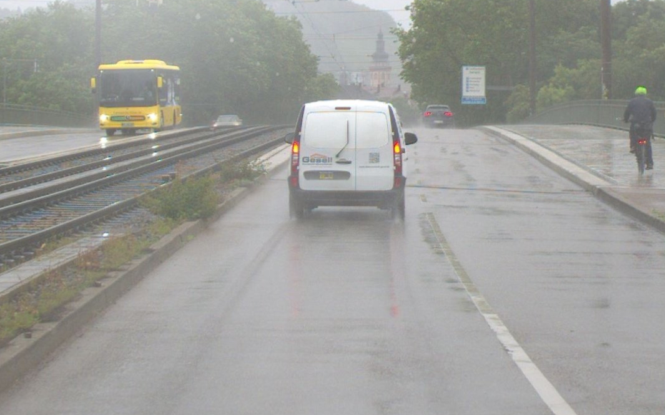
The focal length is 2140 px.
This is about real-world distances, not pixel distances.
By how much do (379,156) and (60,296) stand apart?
15.0 meters

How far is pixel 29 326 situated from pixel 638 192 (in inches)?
920

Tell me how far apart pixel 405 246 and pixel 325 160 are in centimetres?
171

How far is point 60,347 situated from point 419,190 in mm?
17283

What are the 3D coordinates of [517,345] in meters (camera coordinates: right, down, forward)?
(1.26, 0.93, 14.62)

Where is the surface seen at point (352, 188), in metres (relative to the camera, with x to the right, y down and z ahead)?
(0.29, -0.27, 31.02)

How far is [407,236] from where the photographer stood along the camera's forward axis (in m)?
31.0

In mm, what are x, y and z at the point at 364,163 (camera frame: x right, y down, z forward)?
(460, -631, 30950)

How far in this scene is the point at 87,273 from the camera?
1839 cm

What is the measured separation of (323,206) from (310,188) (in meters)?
0.34

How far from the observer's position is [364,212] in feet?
103

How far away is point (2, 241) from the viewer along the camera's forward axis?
2481cm

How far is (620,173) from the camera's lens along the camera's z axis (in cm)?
4310

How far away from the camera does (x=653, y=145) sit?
44.3 meters

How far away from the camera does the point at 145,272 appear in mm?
19379

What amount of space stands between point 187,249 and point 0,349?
1118 cm

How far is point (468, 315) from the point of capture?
16.5 metres

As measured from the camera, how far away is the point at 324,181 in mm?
30972
